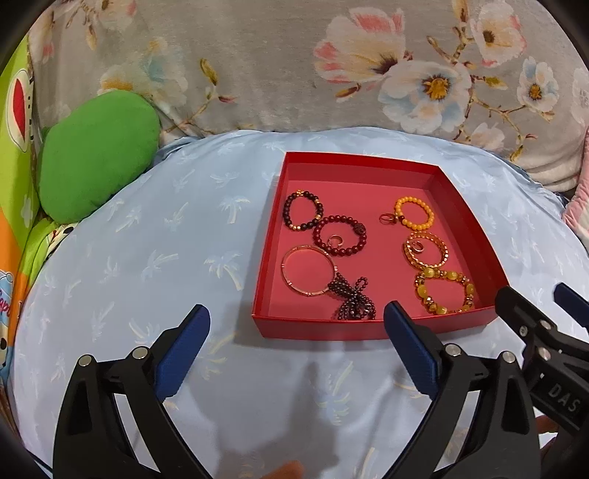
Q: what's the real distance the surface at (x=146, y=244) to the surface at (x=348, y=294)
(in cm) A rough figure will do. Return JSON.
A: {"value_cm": 26}
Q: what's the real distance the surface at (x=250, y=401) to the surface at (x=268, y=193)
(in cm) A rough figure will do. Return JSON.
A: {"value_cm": 25}
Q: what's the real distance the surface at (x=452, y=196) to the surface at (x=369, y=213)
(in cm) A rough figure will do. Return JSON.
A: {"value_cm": 13}
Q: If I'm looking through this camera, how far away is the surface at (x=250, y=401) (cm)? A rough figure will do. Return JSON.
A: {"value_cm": 14}
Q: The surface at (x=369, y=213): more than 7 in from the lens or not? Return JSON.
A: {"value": true}
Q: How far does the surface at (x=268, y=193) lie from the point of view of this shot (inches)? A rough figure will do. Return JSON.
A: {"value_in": 12}
